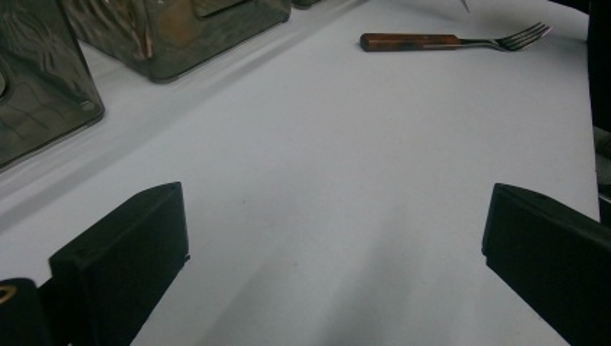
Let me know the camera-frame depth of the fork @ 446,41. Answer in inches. around 11.3 inches
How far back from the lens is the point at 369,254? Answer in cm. around 14.5 centimetres
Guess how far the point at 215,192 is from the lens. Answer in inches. around 6.1 inches
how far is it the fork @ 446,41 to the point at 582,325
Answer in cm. around 28.2 centimetres
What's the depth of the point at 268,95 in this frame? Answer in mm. around 212 millimetres
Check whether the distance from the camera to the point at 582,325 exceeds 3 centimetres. yes
